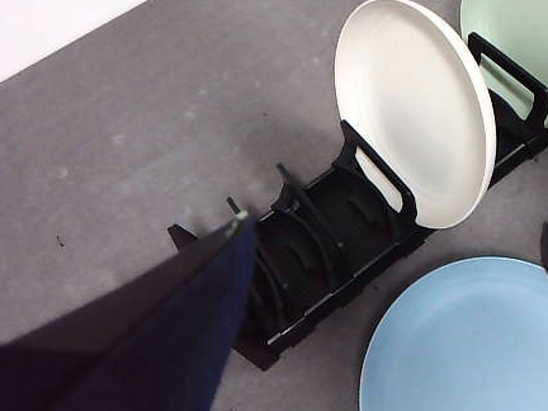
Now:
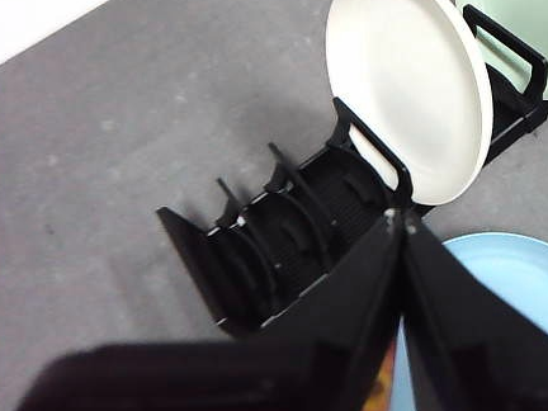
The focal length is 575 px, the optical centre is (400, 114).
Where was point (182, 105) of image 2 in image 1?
[191, 122]
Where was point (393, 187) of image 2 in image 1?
[398, 209]
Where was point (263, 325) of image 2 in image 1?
[269, 342]
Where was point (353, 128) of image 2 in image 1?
[359, 151]
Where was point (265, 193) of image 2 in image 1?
[273, 211]
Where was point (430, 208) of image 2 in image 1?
[432, 231]
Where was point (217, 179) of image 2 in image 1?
[226, 197]
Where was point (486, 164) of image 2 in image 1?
[489, 188]
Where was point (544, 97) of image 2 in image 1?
[545, 124]
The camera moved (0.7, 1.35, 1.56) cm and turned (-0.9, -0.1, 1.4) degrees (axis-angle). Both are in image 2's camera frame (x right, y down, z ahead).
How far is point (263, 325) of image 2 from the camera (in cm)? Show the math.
Match in image 1: (269, 342)
Lens distortion: small
With the camera's turn undone = (269, 342) rotated by (0.9, 0.1, -1.4) degrees = (276, 335)
Shift in x = 276 - 263 = 13 px
Pixels from centre = 276 - 400 = -124 px
Depth = (focal length * move right - pixels from centre * move ahead) / shift = (575 * 0.7 - (-124) * 1.56) / 13 = (402.5 - (-193.44)) / 13 = 595.94 / 13 = 45.8 cm
